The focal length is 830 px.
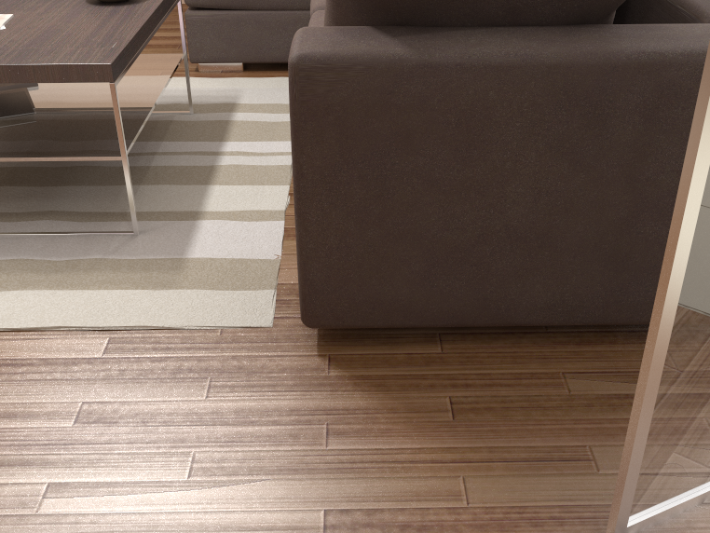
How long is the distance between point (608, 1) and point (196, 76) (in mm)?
2577

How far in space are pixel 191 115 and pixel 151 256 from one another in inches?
48.1

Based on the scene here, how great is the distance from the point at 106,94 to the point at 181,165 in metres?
0.36

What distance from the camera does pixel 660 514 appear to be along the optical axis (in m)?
1.60

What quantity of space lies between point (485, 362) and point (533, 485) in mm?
418

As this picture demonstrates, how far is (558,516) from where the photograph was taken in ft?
5.33

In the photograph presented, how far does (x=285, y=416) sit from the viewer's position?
1890mm

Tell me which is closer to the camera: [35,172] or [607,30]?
[607,30]

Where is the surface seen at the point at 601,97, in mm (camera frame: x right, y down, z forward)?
(529, -363, 1768)

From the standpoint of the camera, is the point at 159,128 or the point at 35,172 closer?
the point at 35,172

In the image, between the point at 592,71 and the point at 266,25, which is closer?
the point at 592,71

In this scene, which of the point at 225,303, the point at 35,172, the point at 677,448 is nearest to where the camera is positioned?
the point at 677,448

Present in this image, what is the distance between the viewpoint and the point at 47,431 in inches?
72.9

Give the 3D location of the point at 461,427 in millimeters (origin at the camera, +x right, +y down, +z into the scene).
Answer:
(239, 361, 1851)

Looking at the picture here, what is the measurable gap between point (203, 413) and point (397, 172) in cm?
71

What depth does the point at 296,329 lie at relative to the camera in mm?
2185

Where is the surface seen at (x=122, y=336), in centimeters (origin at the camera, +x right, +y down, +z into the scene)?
(-61, 18, 216)

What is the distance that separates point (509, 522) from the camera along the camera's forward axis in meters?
1.61

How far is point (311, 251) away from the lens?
196 centimetres

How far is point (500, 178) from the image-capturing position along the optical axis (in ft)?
6.11

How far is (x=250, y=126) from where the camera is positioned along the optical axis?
11.3ft

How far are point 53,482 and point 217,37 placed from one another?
2.74m

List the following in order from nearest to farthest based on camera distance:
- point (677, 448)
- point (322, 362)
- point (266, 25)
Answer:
point (677, 448), point (322, 362), point (266, 25)
